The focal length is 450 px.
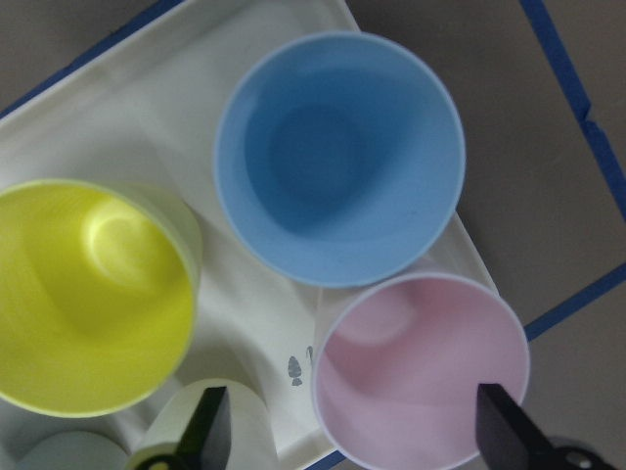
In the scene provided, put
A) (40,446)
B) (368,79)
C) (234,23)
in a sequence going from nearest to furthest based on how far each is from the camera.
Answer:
(368,79), (234,23), (40,446)

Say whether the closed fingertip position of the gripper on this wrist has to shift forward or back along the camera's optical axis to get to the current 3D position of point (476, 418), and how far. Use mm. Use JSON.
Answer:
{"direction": "back", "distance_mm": 31}

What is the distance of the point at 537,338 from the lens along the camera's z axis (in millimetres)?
254

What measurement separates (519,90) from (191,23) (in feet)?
0.518

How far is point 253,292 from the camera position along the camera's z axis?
0.735 ft

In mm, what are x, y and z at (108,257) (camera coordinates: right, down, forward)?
(-97, 11, 210)

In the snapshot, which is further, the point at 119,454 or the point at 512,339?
the point at 119,454

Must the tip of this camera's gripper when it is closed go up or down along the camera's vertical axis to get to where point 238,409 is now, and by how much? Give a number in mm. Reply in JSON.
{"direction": "down", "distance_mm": 24}

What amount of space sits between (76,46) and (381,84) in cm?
13.3

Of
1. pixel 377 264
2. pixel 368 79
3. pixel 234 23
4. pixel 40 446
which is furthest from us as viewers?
pixel 40 446

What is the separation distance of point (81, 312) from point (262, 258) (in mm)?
101

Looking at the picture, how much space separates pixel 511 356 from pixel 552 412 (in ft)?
0.394

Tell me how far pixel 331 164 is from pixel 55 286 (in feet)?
0.427

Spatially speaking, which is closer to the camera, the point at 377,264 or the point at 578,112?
the point at 377,264

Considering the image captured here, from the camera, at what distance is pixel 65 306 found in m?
0.189

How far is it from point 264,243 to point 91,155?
10.0cm

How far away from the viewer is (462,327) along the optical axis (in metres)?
0.205

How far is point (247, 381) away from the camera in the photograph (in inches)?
9.30

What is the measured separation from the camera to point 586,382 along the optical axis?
0.264 metres

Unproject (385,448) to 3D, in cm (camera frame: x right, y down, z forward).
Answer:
(2.7, 8.4, 17.8)

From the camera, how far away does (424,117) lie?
166mm

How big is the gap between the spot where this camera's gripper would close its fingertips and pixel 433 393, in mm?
58

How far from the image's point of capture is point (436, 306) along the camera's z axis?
219 mm

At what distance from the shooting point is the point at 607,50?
8.78 inches

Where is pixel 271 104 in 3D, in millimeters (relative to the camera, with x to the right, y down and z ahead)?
(-20, -56, 195)

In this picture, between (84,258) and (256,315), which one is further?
(256,315)

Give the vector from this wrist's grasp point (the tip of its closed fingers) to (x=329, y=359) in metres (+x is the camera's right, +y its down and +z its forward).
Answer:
(-0.006, 0.003, 0.063)
